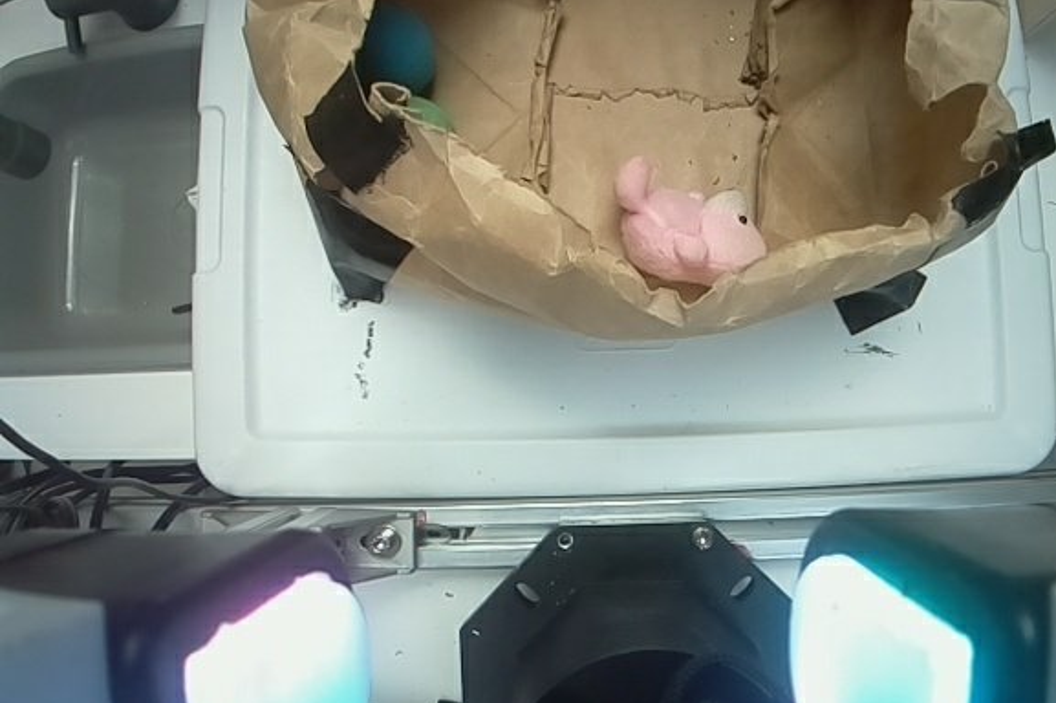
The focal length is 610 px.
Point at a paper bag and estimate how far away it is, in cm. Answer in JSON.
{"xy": [714, 43], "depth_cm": 28.9}
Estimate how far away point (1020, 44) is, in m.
0.282
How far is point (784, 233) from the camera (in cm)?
27.7
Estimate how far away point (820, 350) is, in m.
0.279
